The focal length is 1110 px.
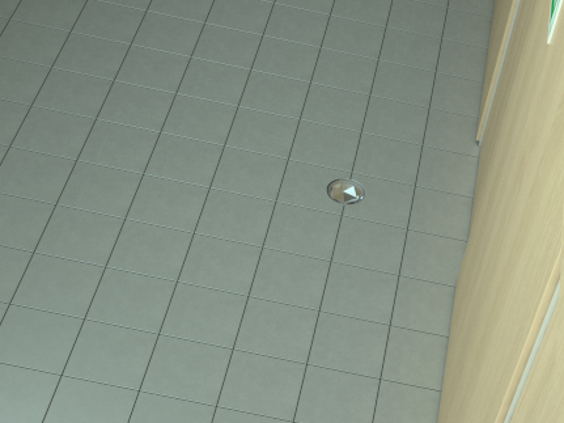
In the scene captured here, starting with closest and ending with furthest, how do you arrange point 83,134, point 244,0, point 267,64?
1. point 83,134
2. point 267,64
3. point 244,0

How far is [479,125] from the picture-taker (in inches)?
234

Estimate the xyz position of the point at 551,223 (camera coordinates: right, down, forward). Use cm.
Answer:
(63, 3, 262)

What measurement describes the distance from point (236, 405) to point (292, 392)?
25 centimetres

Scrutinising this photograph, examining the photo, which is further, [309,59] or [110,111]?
[309,59]

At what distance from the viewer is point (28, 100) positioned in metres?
5.91

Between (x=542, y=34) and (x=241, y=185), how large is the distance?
6.97ft

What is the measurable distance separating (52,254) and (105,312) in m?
0.41

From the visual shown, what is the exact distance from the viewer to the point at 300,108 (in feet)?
19.9

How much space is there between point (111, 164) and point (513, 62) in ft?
6.40

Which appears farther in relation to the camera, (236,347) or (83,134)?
(83,134)

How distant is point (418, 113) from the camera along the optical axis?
20.1 feet

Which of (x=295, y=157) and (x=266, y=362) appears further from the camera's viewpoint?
(x=295, y=157)

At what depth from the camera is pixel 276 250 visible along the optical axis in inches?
208

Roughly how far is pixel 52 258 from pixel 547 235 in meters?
2.97

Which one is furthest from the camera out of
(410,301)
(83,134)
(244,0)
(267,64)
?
(244,0)

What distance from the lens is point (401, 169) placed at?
5.79 metres

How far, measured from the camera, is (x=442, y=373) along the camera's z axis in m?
4.80

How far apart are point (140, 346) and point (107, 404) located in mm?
335

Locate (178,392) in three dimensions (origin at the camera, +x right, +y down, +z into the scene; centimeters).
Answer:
(-43, 74, 460)

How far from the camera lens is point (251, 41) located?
6.46 m

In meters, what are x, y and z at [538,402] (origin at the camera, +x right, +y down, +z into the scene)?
(0.57, 0.41, 2.40)

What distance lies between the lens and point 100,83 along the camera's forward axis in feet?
19.9
